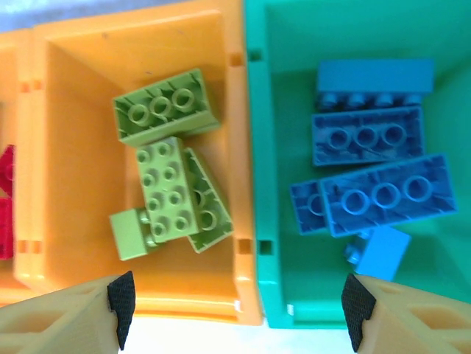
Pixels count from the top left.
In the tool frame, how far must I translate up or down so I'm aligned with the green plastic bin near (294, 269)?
down 6.9 centimeters
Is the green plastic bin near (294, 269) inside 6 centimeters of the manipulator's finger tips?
no
